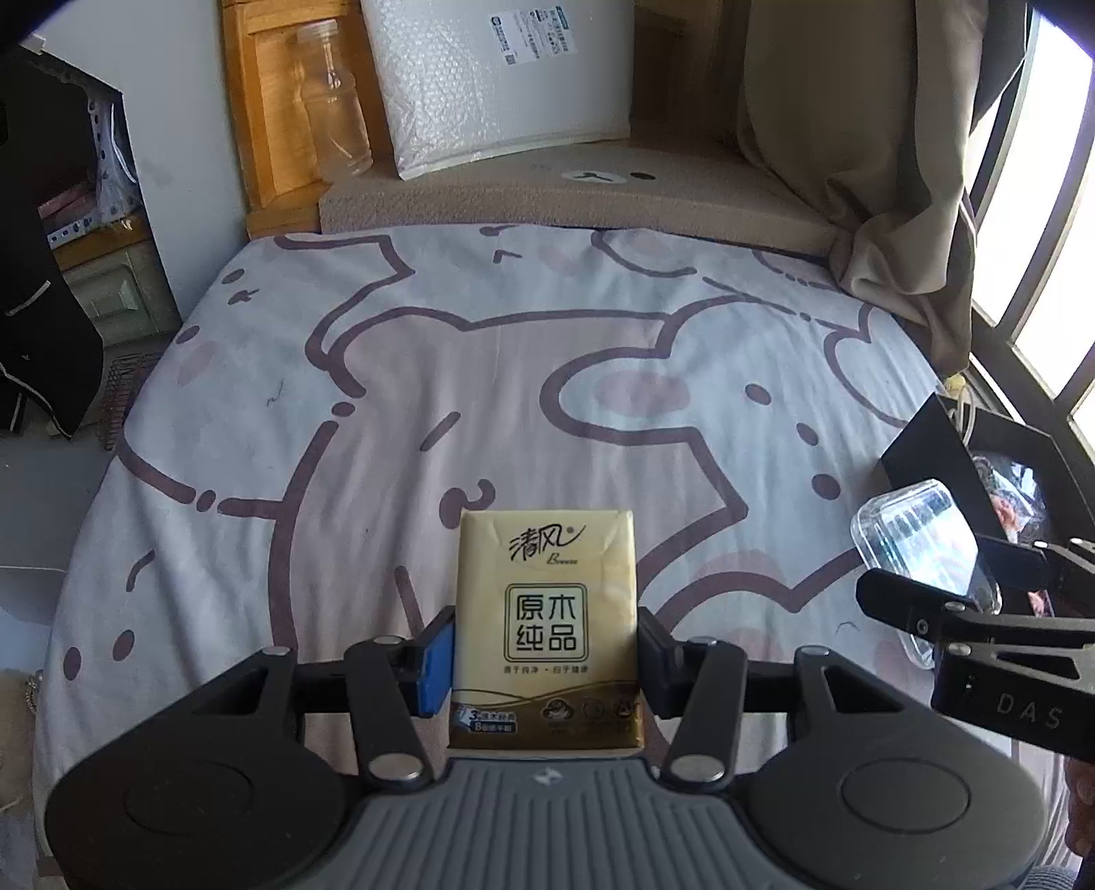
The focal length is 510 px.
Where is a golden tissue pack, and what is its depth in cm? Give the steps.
Position in the image: (545, 671)
Edge pixels: (455, 631), (635, 629)
Apparent size = sqrt((635 - 455)**2 + (631 - 629)**2) = 180 px
Real size ~ 4.8 cm
Distance from the camera = focal length * real size / apparent size = 510 * 4.8 / 180 = 13.6 cm
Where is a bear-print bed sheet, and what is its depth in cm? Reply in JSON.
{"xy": [348, 393], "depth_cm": 29.4}
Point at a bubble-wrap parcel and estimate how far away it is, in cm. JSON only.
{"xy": [477, 79], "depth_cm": 40.4}
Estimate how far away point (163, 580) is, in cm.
21.1
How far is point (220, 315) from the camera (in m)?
0.343
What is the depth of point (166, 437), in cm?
26.6
